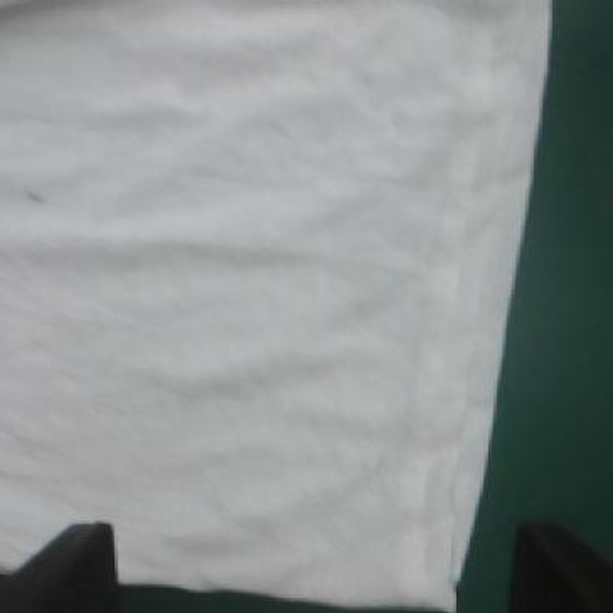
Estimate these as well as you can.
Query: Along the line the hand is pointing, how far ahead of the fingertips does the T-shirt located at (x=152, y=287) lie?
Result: 0.177m along the approach axis.
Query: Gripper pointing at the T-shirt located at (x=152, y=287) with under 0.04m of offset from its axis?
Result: no
